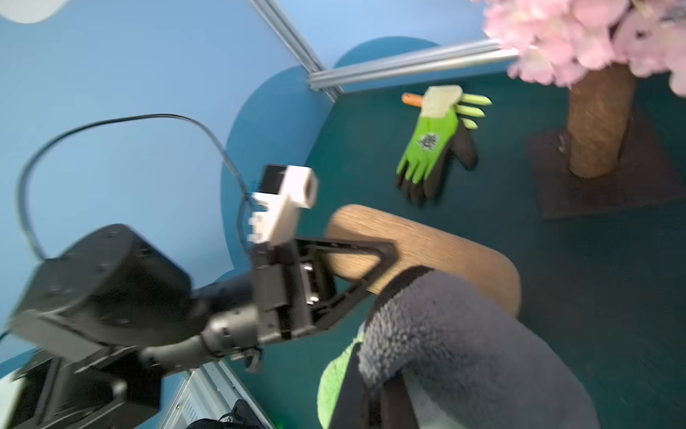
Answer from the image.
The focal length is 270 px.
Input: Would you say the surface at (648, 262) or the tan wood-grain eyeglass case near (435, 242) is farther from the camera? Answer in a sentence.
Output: It would be the surface at (648, 262).
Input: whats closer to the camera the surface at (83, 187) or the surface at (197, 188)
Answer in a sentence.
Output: The surface at (83, 187) is closest.
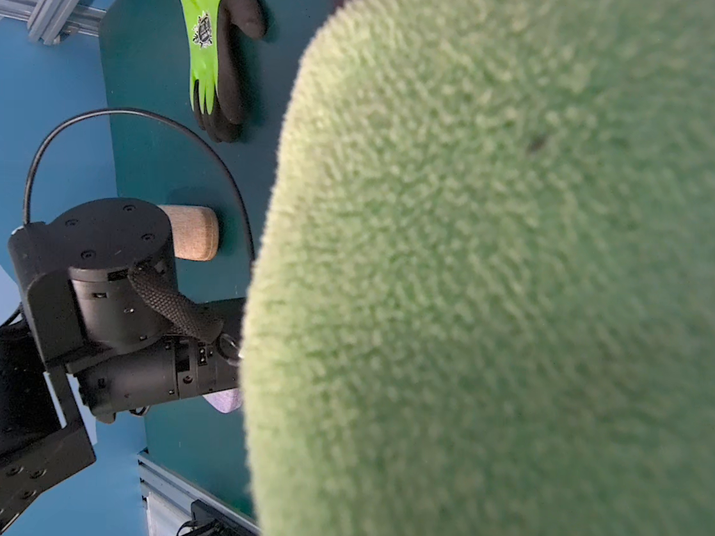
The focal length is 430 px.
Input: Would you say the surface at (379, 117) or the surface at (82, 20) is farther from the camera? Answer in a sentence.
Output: It would be the surface at (82, 20).
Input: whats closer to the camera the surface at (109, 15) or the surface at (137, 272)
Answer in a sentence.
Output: The surface at (137, 272) is closest.
